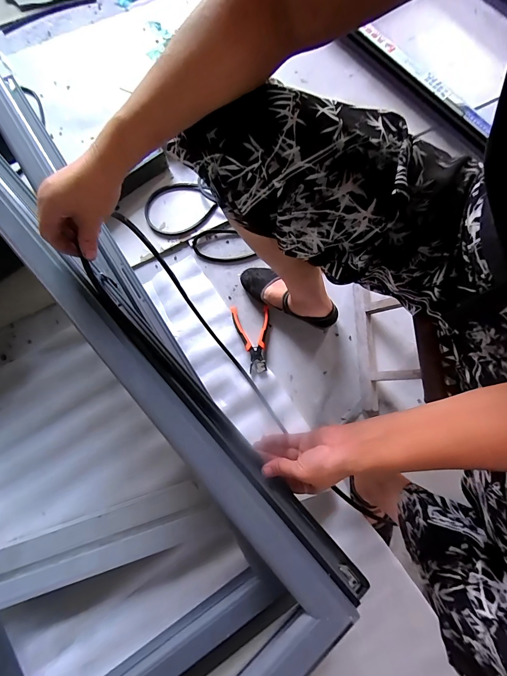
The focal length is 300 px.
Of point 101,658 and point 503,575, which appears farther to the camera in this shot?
point 101,658

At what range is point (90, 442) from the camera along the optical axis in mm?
679

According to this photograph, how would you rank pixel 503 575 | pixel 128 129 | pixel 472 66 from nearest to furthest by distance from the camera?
pixel 128 129
pixel 503 575
pixel 472 66

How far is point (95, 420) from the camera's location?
686 millimetres

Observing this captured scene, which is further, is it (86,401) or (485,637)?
(86,401)

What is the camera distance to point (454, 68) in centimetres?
93.3

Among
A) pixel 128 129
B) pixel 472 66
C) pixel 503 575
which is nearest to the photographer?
pixel 128 129

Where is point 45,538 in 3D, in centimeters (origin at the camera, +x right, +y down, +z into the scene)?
(-41.0, 39.7, 59.0)

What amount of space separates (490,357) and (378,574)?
0.484m

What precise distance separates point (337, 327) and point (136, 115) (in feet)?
1.923

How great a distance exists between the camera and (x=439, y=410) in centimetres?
31.8

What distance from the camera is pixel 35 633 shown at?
587mm

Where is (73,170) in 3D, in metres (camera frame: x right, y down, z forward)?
(-0.191, -0.178, 0.317)

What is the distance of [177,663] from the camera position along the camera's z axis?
36.2 centimetres

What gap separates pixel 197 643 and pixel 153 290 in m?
0.661

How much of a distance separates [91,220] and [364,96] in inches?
40.09

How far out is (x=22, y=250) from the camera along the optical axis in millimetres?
391

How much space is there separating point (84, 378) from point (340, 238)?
0.634 metres

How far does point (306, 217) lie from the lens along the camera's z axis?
0.372 metres

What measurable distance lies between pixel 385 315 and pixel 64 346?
789 mm

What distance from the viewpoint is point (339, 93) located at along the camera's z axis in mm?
928

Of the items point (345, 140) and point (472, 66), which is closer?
point (345, 140)

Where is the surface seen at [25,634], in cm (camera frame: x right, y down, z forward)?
(-44.2, 57.4, 58.0)
